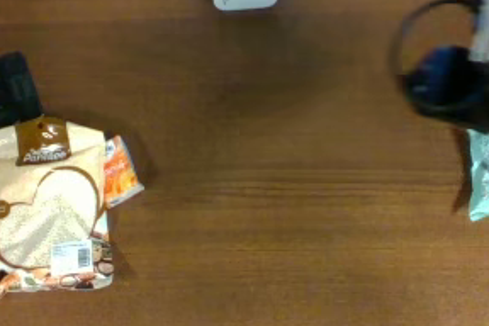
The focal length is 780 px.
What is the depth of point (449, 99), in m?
0.703
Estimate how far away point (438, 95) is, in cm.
69.9
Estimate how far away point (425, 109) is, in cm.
72.6
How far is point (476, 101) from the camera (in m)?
0.693
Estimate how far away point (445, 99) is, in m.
0.701
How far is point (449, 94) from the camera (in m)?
0.702
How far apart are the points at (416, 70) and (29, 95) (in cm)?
37.8
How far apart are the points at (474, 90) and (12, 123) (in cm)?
42.2
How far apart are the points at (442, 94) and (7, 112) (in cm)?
39.9
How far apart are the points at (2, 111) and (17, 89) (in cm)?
3.2
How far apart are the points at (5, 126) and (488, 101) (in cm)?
43.9
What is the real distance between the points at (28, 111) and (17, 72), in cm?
4.0
